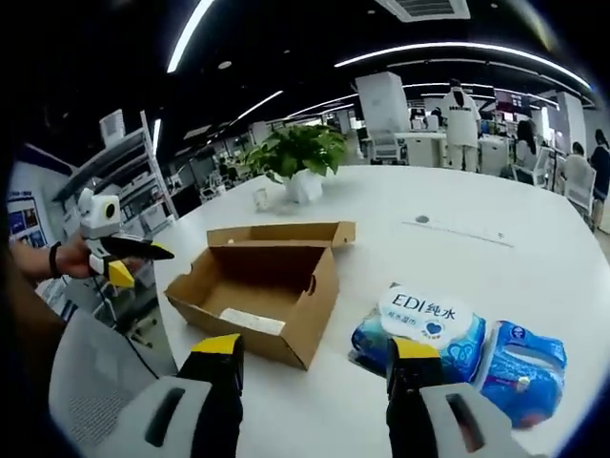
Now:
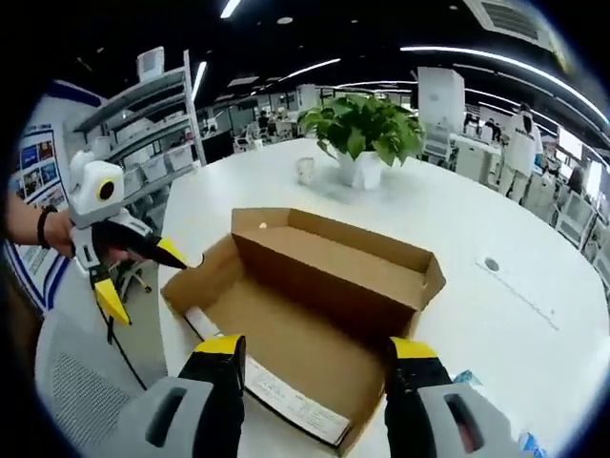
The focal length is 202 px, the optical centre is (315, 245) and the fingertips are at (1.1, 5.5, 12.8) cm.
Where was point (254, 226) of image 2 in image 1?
[224, 242]
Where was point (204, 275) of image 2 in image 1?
[194, 280]
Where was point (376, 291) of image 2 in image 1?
[299, 245]
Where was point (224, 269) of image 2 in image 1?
[208, 275]
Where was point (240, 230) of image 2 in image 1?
[215, 244]
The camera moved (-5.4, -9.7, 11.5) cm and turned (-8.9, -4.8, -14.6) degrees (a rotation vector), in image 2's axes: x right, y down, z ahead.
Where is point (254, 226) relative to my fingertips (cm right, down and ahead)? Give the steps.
Same point in image 1: (224, 242)
Lens distortion: too large to triangulate
Depth by eye ~ 35.1 cm
Right of the camera ~ -11.0 cm
Down from the camera ~ -3.5 cm
From the fingertips = (right, down, depth) - fingertips = (-11.0, -3.5, 35.1) - (1.1, 5.5, 12.8) = (-12.1, -9.0, 22.3) cm
If I closed now, would that point be between the fingertips? no
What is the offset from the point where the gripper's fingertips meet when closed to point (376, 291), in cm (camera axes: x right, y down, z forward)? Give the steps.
Same point in image 1: (299, 245)
Lens distortion: small
Without the rotation = (299, 245) rotated by (8.9, 4.8, 14.6) degrees = (320, 212)
Shift in y = 212 - 291 = -79 px
Pixels from centre = 212 - 245 = -33 px
Depth = (focal length * move down - pixels from centre * move ahead) / shift = (202 * (-9.7) - (-33) * 11.5) / (-79) = (-1959.4 - (-379.5)) / (-79) = -1579.9 / (-79) = 20.0 cm
Right of the camera ~ 6.3 cm
Down from the camera ~ 4.7 cm
From the fingertips = (right, down, depth) - fingertips = (6.3, 4.7, 20.0) - (1.1, 5.5, 12.8) = (5.2, -0.8, 7.2) cm
If I closed now, would that point be between the fingertips? no
